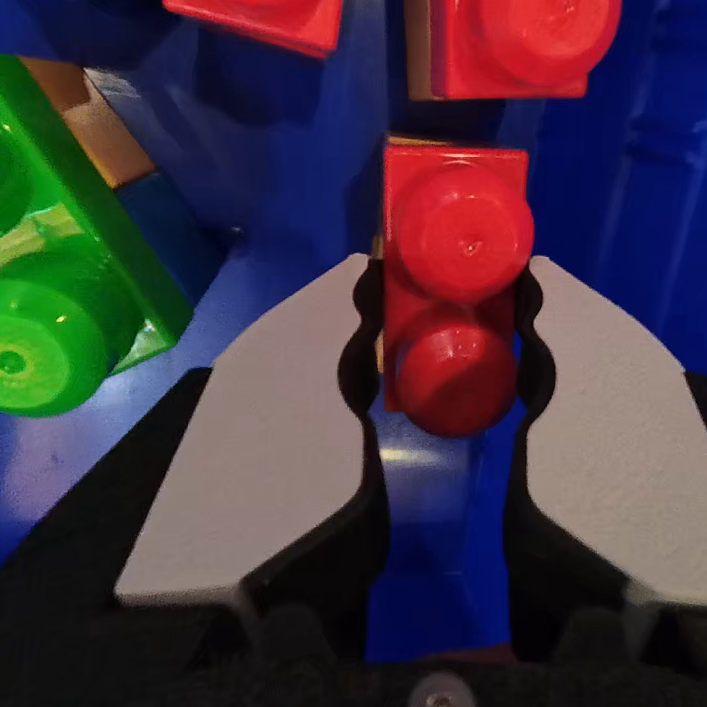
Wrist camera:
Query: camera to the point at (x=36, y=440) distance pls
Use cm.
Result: About 20.7 cm.
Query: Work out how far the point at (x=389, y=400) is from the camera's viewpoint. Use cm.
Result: About 14.2 cm.
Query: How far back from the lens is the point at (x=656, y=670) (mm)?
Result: About 50 mm.
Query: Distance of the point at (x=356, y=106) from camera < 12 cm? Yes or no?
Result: No.
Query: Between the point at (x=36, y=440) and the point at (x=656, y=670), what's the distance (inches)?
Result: About 7.9 in.
